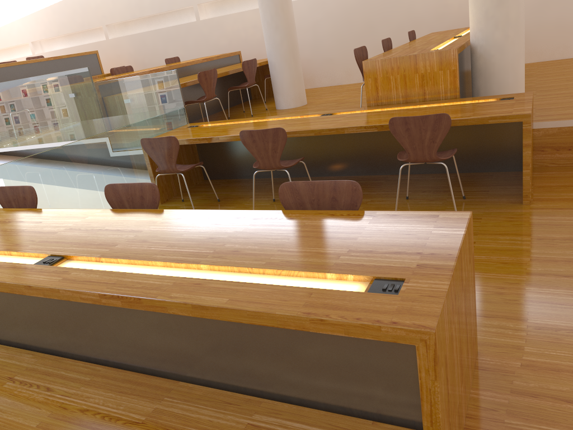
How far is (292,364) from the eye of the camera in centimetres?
142

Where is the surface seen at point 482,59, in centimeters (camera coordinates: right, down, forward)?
(165, -131, 416)

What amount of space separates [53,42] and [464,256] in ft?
37.1

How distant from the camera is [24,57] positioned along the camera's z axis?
10887 mm

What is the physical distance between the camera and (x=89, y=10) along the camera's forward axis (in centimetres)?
966

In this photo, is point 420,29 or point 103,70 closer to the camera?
point 420,29

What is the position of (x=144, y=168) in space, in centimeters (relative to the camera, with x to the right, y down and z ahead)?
(-133, -44, 465)

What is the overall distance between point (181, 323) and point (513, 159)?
10.6ft

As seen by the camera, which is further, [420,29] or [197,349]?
[420,29]

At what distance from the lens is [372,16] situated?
294 inches

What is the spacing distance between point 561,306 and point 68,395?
2.02 meters

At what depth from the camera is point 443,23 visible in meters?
7.10

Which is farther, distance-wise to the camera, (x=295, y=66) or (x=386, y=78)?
(x=295, y=66)

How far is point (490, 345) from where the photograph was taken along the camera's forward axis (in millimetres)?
2015

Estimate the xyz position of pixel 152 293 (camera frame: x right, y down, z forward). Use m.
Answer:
(-0.43, 0.25, 1.60)

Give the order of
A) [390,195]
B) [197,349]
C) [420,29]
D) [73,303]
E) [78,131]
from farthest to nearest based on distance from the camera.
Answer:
[420,29] → [78,131] → [390,195] → [73,303] → [197,349]

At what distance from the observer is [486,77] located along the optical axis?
419 cm

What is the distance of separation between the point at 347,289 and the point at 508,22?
3.48 m

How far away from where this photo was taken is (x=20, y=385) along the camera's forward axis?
1783 mm

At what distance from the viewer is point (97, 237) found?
7.26 ft

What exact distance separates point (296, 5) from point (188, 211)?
6.50 metres

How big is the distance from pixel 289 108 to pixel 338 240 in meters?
5.02

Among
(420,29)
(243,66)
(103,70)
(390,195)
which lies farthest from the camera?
(103,70)
